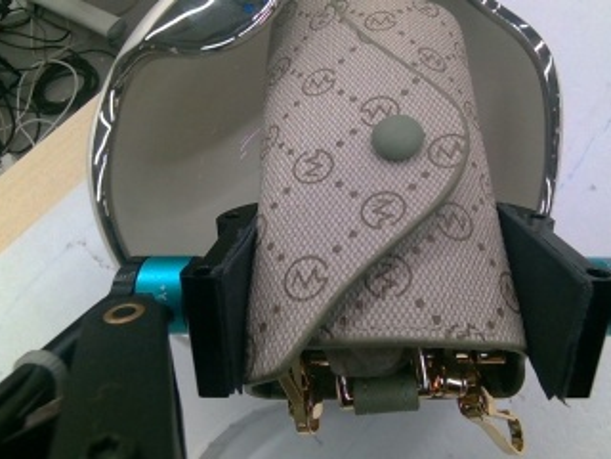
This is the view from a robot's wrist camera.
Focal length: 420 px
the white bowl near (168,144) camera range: 13.3 cm.
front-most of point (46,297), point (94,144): Point (94,144).
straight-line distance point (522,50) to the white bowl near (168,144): 10.8 cm.
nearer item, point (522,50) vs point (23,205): Point (522,50).
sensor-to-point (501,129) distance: 11.5 cm.
